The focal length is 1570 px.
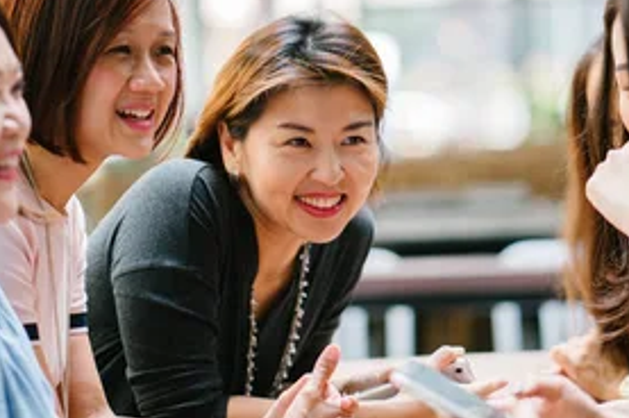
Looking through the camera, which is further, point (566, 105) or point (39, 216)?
point (566, 105)

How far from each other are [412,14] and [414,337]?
16941 millimetres

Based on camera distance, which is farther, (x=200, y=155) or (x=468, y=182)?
(x=468, y=182)

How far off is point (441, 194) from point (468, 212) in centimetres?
97

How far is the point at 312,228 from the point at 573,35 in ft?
63.2

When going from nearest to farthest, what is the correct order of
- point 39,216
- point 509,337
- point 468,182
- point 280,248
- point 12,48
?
1. point 12,48
2. point 39,216
3. point 280,248
4. point 509,337
5. point 468,182

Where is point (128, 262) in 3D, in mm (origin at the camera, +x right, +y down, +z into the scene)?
(-288, 82, 2435)

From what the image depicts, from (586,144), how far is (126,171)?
6193mm

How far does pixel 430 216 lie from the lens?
30.8ft

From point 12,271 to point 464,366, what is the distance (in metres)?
0.70

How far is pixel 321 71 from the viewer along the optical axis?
244cm

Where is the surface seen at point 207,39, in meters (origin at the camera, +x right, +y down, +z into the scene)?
(-1.09, -1.72, 15.91)

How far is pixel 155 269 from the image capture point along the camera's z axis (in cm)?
240

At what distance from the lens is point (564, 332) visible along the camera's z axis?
466 centimetres

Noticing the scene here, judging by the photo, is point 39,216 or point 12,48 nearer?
point 12,48

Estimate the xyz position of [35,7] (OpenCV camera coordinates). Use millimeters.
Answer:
(-380, -273, 2123)

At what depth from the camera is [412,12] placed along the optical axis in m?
21.4

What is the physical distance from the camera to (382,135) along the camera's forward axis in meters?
2.69

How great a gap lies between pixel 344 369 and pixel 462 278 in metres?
1.72

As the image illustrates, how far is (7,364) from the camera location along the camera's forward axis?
1.54 meters

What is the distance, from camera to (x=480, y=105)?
69.9 feet

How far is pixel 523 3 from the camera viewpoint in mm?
21184

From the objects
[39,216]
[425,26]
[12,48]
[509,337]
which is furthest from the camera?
[425,26]
